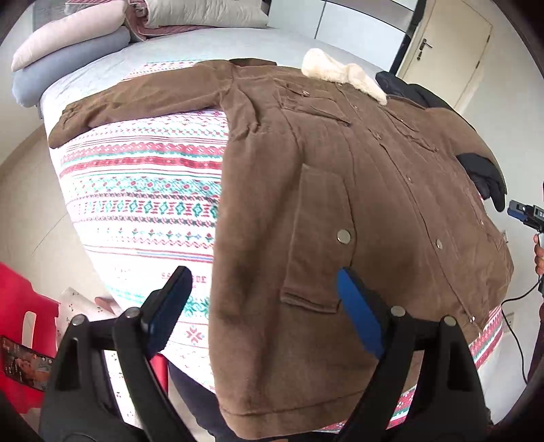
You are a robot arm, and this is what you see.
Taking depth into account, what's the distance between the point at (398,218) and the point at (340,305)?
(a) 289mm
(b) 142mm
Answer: (b) 142mm
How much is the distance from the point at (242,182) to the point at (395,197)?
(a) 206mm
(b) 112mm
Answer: (a) 206mm
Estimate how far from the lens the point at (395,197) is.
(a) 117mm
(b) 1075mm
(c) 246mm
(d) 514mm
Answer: (c) 246mm
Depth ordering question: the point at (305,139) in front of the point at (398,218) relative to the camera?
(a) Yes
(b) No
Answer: (b) No
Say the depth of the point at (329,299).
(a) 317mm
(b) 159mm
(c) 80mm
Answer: (b) 159mm
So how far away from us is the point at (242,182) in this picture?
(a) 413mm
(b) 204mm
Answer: (b) 204mm
